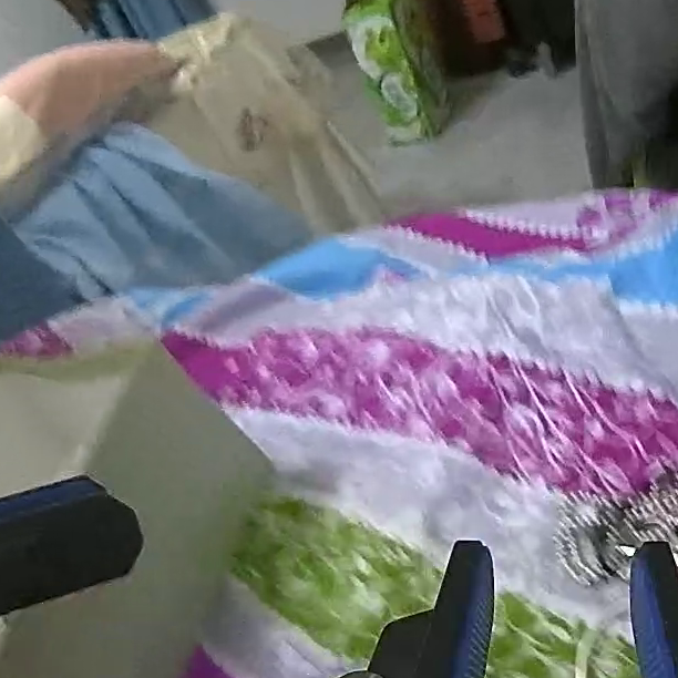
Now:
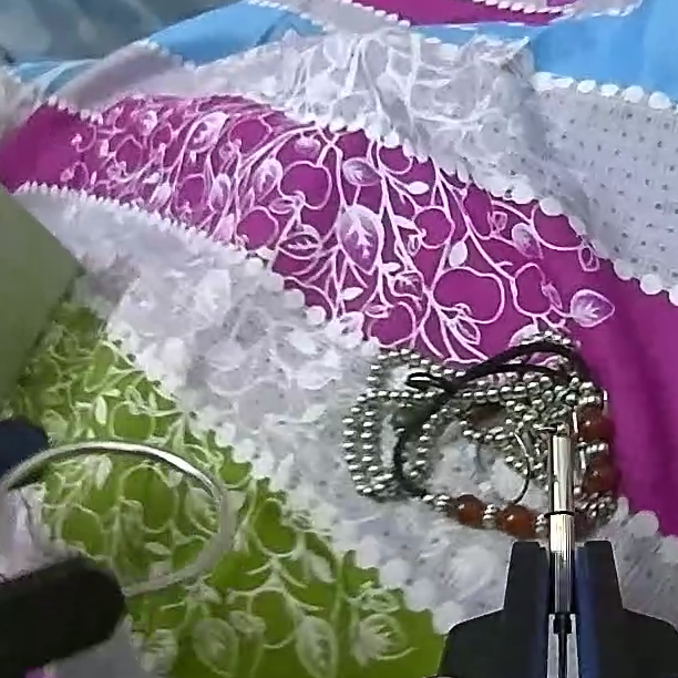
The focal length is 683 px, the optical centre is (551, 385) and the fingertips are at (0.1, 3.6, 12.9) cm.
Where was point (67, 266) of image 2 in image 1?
[262, 466]
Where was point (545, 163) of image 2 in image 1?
[644, 365]
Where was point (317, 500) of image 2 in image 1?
[548, 594]
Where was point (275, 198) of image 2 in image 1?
[456, 404]
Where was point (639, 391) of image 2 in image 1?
out of view
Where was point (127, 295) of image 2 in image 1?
[345, 483]
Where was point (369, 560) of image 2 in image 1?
[596, 623]
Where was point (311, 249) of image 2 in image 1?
[493, 437]
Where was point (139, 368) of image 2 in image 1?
[380, 531]
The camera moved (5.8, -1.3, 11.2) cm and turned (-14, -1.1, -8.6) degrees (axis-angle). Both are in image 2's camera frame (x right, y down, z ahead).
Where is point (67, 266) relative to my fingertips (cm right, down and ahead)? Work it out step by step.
Same point in image 1: (262, 466)
Lens distortion: too large to triangulate
Depth by eye ~ 23.1 cm
Right of the camera ~ -20.4 cm
Down from the camera ~ -5.0 cm
From the fingertips = (right, down, depth) - fingertips = (-20.4, -5.0, 23.1) - (0.1, 3.6, 12.9) = (-20.5, -8.6, 10.2) cm
Would the fingertips close on that exact spot? no
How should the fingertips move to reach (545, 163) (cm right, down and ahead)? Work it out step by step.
Same point in image 1: (644, 365)
Lens distortion: small
Without the rotation = (644, 365) rotated by (14, 1.1, 8.6) degrees = (676, 210)
Disparity in x = 676 - 545 = 131 px
Pixels from centre = 676 - 551 = 125 px
Depth = (focal length * move right - pixels from centre * move ahead) / disparity = (683 * 5.8 - 125 * 11.2) / 131 = (3961.4 - 1400) / 131 = 2561.4 / 131 = 19.6 cm
Right of the camera ~ -0.2 cm
Down from the camera ~ -6.6 cm
From the fingertips = (right, down, depth) - fingertips = (-0.2, -6.6, 19.6) - (0.1, 3.6, 12.9) = (-0.3, -10.2, 6.7) cm
Would the fingertips close on that exact spot? no
